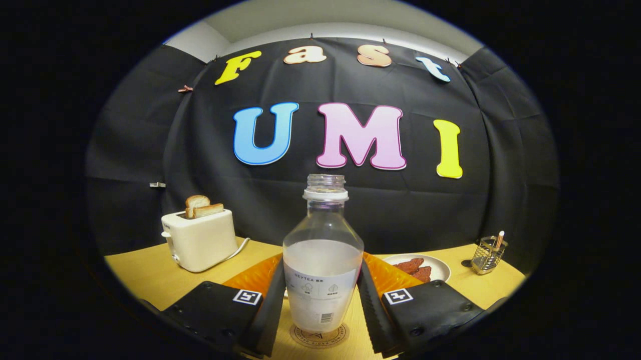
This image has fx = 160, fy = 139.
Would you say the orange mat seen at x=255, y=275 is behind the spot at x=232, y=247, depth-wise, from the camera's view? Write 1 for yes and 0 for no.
0
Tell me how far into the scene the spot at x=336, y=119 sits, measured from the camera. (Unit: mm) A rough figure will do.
583mm
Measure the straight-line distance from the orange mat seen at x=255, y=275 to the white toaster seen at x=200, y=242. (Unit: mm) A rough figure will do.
332mm
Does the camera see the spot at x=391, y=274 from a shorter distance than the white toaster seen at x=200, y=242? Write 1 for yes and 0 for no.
1
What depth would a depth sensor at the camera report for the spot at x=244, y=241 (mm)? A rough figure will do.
498mm
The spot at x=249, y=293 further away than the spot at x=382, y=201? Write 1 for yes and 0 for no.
0
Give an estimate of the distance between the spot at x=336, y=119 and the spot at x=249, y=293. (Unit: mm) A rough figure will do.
638mm
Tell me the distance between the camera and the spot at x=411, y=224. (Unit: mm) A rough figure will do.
553mm
